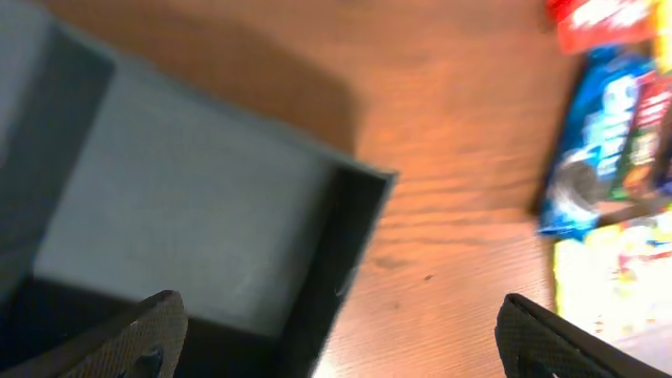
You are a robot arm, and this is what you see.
Q: Vertically, in the tool's frame, how far is it from the tool tip's line to the red snack packet near <599, 22>? Round it.
A: 0.07m up
Q: What's the spacing between the jaw tips and the Oreo packet near <599, 120>? Round it.
A: 0.33m
Q: Relative to the TCP, is the red snack packet near <599, 22> off to the right?
A: Yes
Q: Forward distance along the gripper's pointing direction, fingertips to the red snack packet near <599, 22>? Round it.
A: 0.27m
